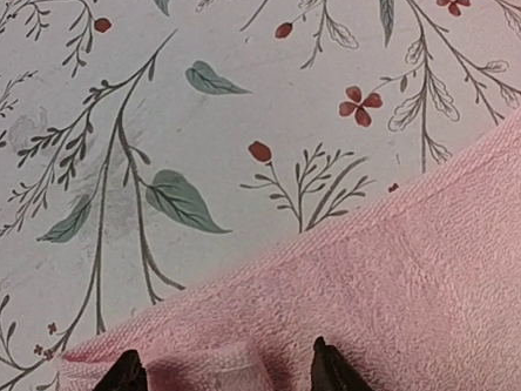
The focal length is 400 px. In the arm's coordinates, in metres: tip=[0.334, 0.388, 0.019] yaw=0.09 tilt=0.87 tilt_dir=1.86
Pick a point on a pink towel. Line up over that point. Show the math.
Pink towel: pixel (454, 288)
Going straight down, the gripper lands at: (236, 363)
Error right in the image ≈ 0.063 m
Error up in the image ≈ 0.014 m
Image right, in the arm's axes = (cos(yaw), sin(yaw)) = (cos(0.09), sin(0.09)) = (0.996, 0.090)
Image up, in the arm's axes = (-sin(yaw), cos(yaw)) = (-0.090, 0.996)
Move = error right · image right + error up · image up = 0.063 · (0.996, 0.090) + 0.014 · (-0.090, 0.996) = (0.061, 0.020) m
Target = tip + move = (0.334, 0.388) + (0.061, 0.020) = (0.395, 0.408) m
Distance to move = √(0.061² + 0.020²) = 0.064 m
Already lined up (within 0.02 m)? 0.064 ≥ 0.02, so no
